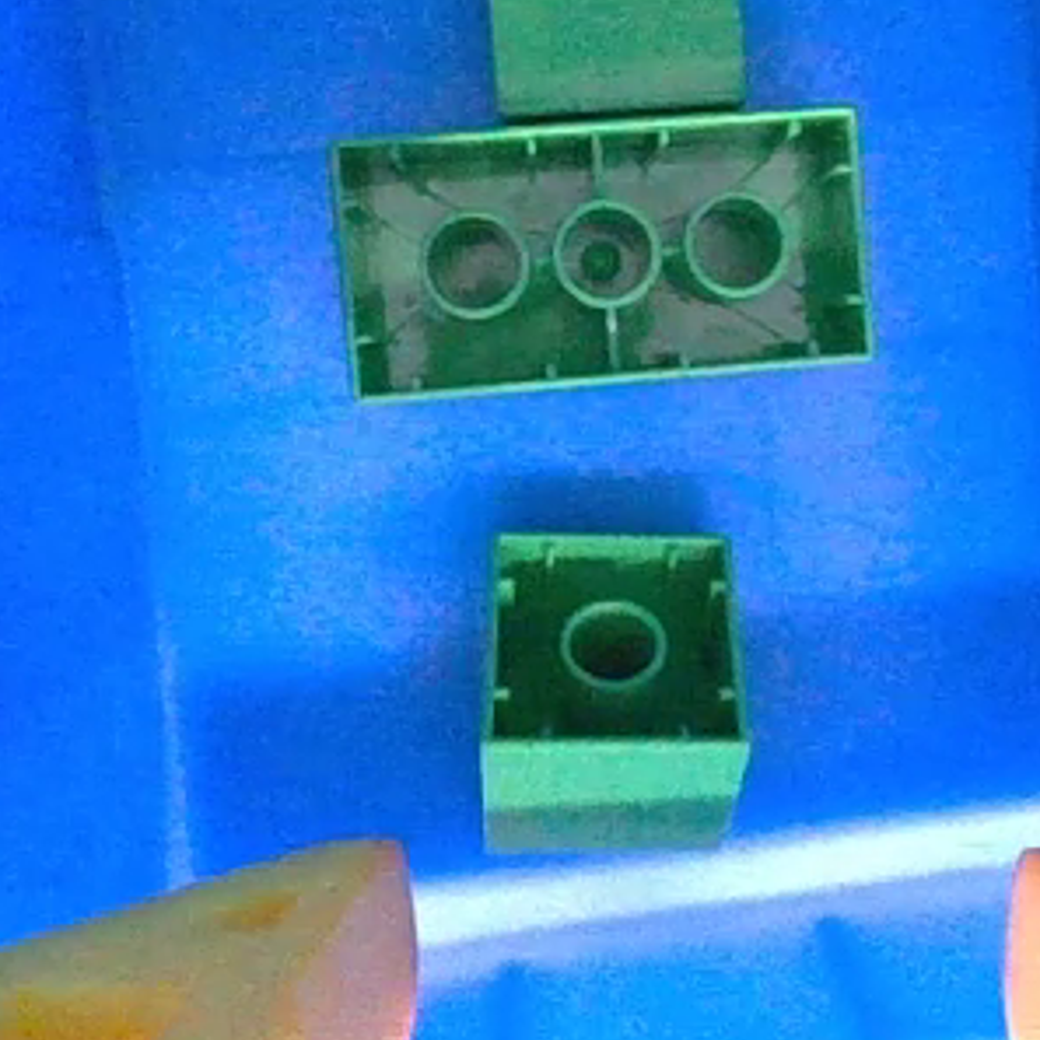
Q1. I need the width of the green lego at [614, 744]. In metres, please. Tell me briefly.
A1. 0.030 meters or so.

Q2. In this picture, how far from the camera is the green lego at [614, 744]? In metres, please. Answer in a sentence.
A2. That's 0.157 meters.

